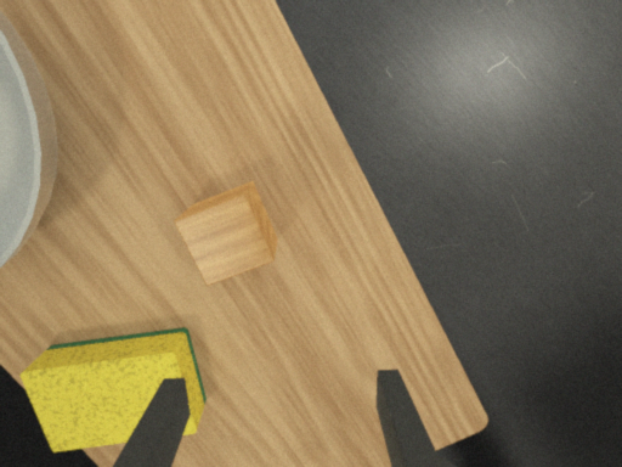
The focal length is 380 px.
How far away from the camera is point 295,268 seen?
27.0cm

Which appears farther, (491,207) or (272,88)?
(491,207)

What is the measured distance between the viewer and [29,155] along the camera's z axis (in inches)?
9.20

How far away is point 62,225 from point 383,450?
0.992 ft

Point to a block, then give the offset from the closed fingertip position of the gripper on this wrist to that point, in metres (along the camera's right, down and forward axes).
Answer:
[228,234], offset (-0.036, -0.060, 0.071)

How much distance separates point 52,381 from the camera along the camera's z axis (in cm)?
25.2

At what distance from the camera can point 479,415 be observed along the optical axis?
0.314 m

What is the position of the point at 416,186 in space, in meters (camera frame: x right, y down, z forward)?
(0.070, -0.031, 0.255)

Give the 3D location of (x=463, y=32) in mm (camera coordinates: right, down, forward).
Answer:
(91, -120, 228)

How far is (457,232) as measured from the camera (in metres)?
0.266

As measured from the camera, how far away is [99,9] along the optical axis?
0.219m

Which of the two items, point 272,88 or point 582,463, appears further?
point 582,463

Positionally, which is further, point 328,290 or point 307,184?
point 328,290

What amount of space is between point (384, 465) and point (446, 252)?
196 mm

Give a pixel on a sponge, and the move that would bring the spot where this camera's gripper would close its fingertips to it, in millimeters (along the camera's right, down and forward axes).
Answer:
(108, 386), offset (-124, 41, 110)

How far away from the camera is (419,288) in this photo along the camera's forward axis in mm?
278

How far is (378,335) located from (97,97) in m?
0.247

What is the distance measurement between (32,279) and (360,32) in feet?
0.896

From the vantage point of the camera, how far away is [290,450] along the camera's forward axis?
12.56 inches
